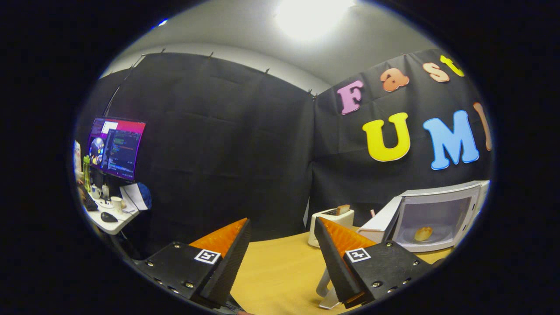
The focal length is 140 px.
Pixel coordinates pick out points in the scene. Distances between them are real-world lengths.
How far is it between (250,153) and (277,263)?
0.72 metres

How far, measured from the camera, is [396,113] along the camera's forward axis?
1.988ft

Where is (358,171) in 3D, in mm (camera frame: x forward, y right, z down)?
(810, 462, 58)

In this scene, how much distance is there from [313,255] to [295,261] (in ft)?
0.26

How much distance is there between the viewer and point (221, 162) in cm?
78.1

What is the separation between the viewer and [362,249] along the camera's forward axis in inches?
2.65

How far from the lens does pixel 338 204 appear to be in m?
0.89

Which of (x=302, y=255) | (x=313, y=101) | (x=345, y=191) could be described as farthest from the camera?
(x=313, y=101)

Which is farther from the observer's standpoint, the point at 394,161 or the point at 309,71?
the point at 309,71

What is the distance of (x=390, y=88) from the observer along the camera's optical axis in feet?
2.06

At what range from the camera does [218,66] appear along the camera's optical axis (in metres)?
0.78

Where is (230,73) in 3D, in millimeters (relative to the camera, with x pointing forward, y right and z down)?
(832, -410, -790)

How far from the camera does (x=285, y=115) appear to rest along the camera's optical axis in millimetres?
1086

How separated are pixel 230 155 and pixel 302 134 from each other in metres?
0.61

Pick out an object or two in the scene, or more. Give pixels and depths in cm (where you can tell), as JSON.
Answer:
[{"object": "monitor", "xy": [116, 147]}, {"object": "microwave", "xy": [437, 214]}, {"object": "ceiling light", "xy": [313, 15]}, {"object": "black cloth wall", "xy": [219, 144], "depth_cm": 77.9}]

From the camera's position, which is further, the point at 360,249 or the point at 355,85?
the point at 355,85

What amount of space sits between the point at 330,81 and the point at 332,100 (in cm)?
155.0

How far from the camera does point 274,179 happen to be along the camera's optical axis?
0.96 meters
